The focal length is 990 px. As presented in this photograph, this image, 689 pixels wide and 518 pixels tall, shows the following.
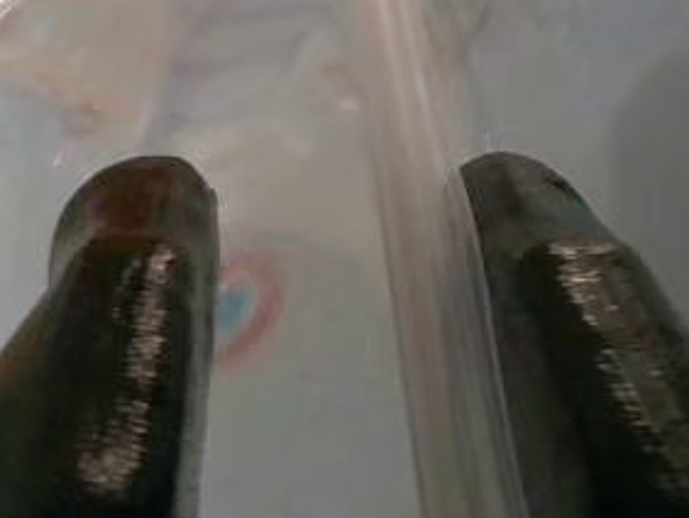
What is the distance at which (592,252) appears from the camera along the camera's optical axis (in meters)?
0.082

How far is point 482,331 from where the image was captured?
88 millimetres

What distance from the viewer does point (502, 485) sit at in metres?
0.080

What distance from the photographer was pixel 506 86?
0.486ft

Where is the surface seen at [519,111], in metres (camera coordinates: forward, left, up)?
(0.144, -0.025, 0.021)

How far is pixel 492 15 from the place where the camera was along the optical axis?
0.157m

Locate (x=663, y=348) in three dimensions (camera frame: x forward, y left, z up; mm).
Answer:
(74, -22, -6)

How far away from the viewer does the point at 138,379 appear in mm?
66

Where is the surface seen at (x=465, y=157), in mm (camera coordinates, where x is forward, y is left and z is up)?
(144, -17, 15)

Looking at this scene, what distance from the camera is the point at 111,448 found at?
0.205 ft

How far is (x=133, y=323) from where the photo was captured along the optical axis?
0.069m

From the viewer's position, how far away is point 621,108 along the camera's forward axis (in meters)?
0.132
